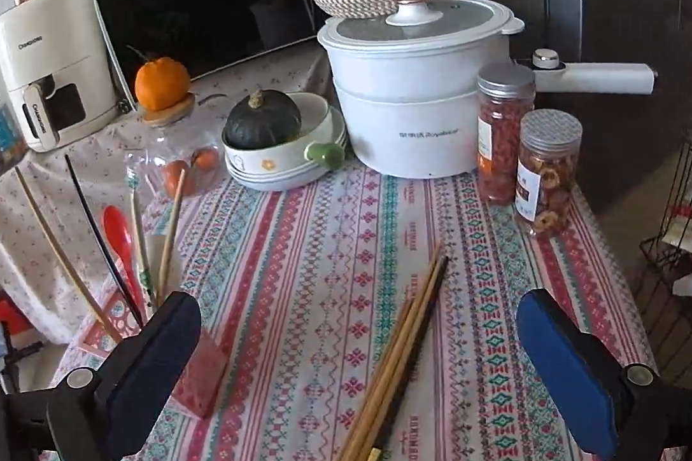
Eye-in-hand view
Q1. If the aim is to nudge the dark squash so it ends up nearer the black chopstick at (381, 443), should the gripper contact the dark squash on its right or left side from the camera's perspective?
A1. left

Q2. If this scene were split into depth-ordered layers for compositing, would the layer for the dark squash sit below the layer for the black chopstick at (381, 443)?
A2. yes

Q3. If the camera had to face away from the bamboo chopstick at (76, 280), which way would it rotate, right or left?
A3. right

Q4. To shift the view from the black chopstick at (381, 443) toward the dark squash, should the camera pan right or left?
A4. left

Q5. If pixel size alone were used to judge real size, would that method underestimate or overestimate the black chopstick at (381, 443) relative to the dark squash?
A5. overestimate

